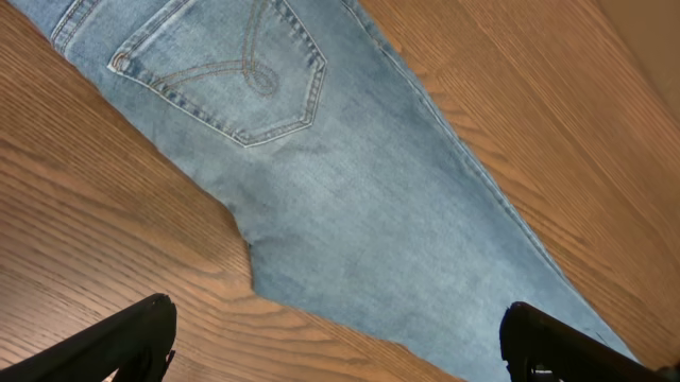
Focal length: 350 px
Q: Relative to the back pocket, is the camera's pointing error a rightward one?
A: yes
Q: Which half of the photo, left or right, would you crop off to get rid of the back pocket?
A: left
